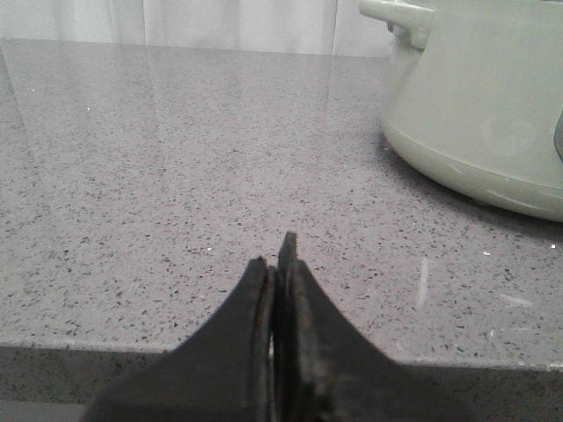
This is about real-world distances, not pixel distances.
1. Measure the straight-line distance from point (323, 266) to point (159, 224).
About 0.103 meters.
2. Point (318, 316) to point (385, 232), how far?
Straight line: 0.187 meters.
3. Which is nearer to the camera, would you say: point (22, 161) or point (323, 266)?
Point (323, 266) is the nearer one.
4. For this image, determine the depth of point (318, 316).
The depth is 0.087 meters.
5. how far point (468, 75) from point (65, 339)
Around 0.252 meters.
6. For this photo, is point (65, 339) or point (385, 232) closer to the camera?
That would be point (65, 339).
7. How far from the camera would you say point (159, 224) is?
It's about 0.263 meters away.
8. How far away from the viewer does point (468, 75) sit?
About 0.257 meters.
